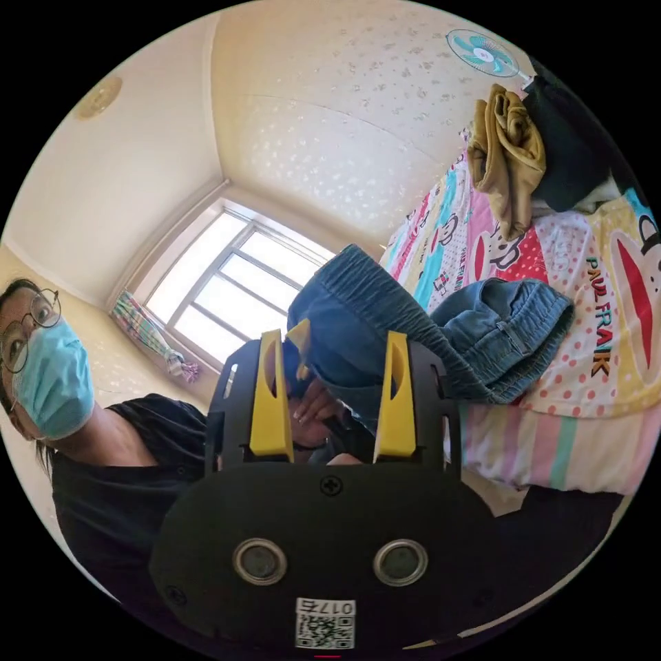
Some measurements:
### Distance of the spot at (177,211) from the lens (m)? Number only.
1.7

### Assess if the spot at (200,235) is at a larger distance from the camera than the spot at (161,381). Answer yes or no.
yes

### Depth order question: does the spot at (222,255) come after the spot at (460,232) going away from the camera? Answer yes or no.
yes

### How far off is the spot at (200,235) from the spot at (458,259) (m)? Number only.
3.0

### From this vantage point, how far off is the spot at (200,399) (m)? Number only.
1.6

### Please report the distance between the lens and the spot at (458,259). Answer in m. Number only.
0.5

